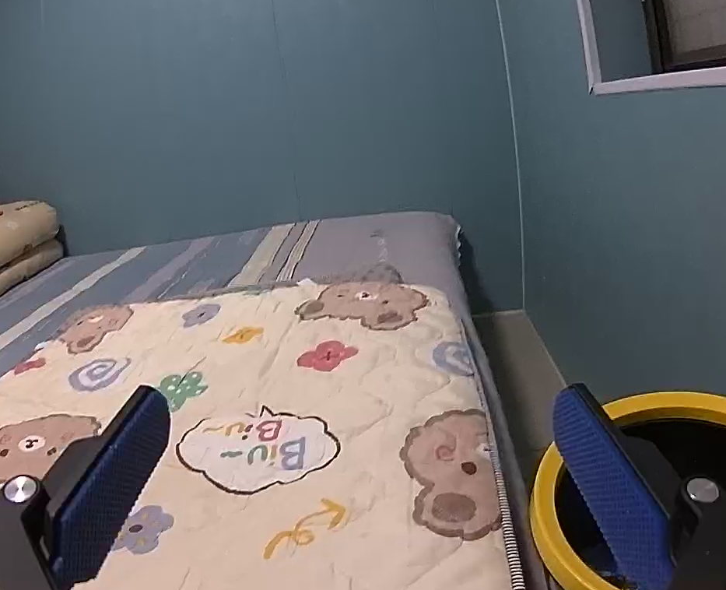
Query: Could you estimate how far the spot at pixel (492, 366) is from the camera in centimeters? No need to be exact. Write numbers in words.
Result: one hundred fifty-nine centimetres
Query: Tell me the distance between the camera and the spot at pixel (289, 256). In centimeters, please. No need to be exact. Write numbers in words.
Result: one hundred forty-three centimetres
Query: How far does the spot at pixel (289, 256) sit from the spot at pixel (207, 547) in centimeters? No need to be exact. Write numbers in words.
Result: one hundred eleven centimetres
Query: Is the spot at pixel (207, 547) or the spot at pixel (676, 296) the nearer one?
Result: the spot at pixel (207, 547)
